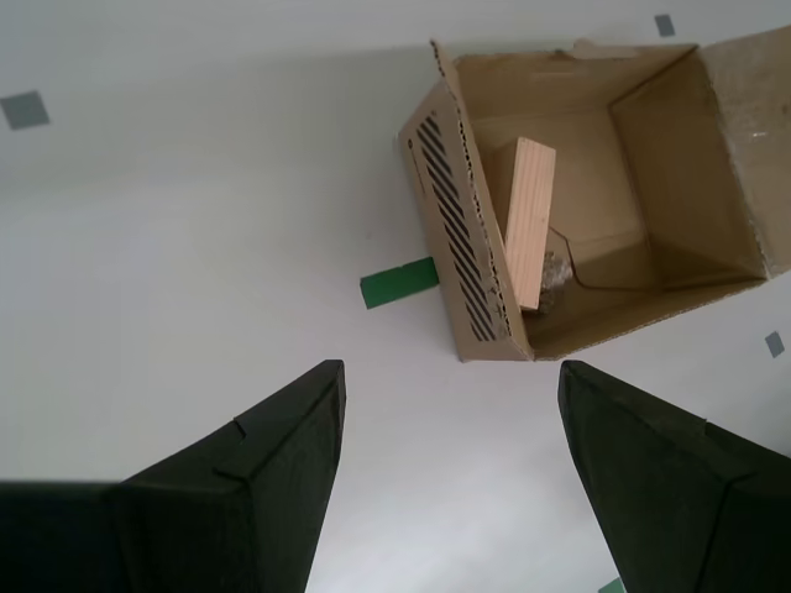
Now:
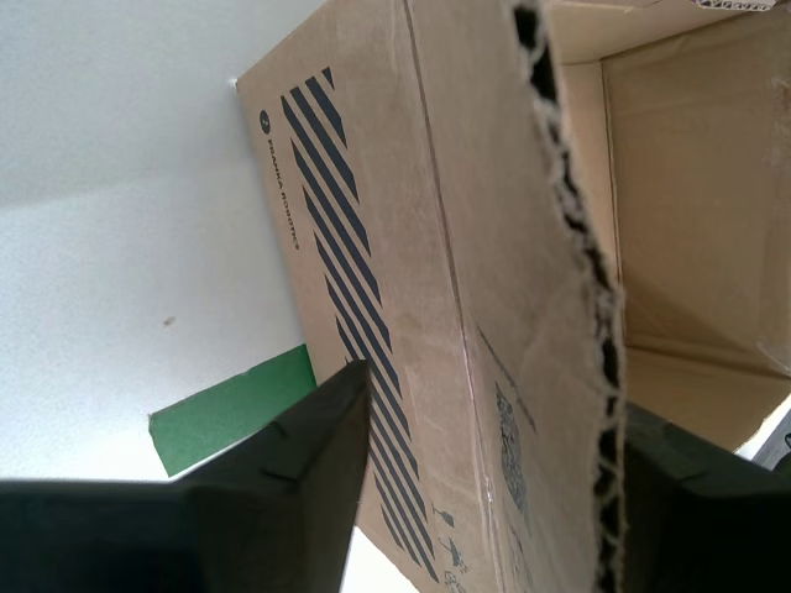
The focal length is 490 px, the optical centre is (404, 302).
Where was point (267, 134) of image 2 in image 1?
[411, 148]
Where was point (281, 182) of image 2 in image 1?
[417, 167]
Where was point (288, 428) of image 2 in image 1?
on the gripper
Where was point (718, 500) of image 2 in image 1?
on the gripper
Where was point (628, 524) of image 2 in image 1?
on the gripper
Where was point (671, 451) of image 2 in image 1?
on the gripper
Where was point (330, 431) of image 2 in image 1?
on the gripper
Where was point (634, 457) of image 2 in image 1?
on the gripper
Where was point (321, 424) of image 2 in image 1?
on the gripper
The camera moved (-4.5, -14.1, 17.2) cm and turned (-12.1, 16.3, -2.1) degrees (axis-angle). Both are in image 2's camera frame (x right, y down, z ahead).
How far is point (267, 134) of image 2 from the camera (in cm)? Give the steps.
In image 1: (411, 148)
Lens distortion: small
Corrected for the turn = (411, 148) rotated by (12.1, -16.3, 2.1) degrees = (270, 13)
Parallax in y = 13 - 134 = -121 px
Pixels from centre = 13 - 302 = -289 px
Depth = (focal length * move down - pixels from centre * move ahead) / parallax = (490 * (-14.1) - (-289) * 17.2) / (-121) = (-6909 - (-4970.8)) / (-121) = -1938.2 / (-121) = 16.0 cm
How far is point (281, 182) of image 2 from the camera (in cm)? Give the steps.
In image 1: (417, 167)
Lens distortion: small
Corrected for the turn = (417, 167) rotated by (12.1, -16.3, 2.1) degrees = (277, 37)
Parallax in y = 37 - 182 = -145 px
Pixels from centre = 37 - 302 = -265 px
Depth = (focal length * move down - pixels from centre * move ahead) / parallax = (490 * (-14.1) - (-265) * 17.2) / (-145) = (-6909 - (-4558)) / (-145) = -2351 / (-145) = 16.2 cm
